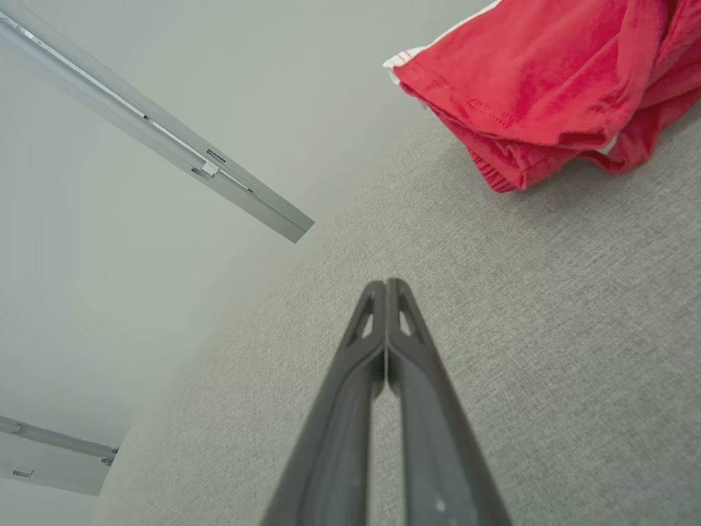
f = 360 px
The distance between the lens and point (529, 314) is 16.4 cm.
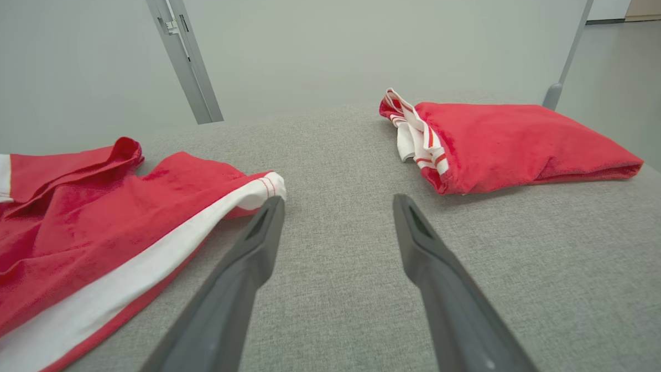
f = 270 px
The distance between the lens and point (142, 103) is 68.7 cm.
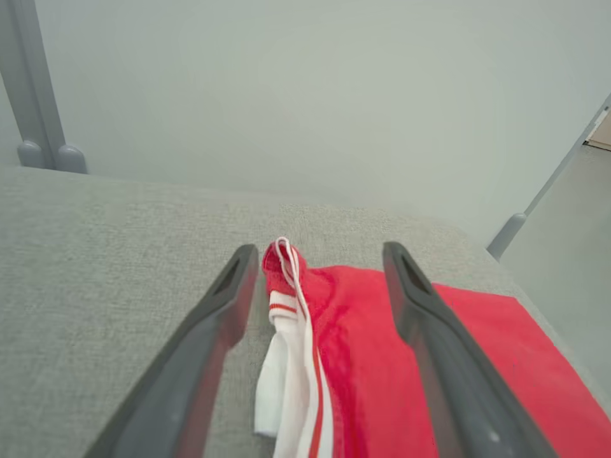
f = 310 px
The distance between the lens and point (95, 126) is 52.6 cm.
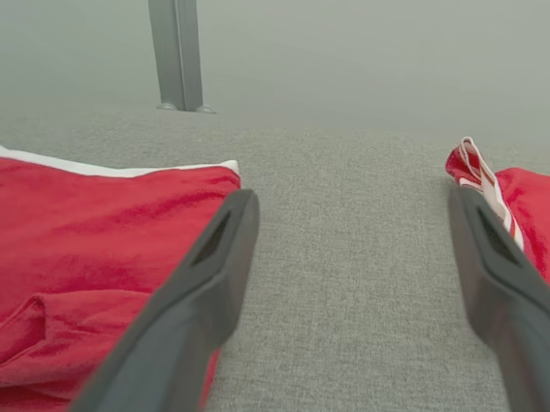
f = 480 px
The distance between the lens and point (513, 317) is 7.3 cm.
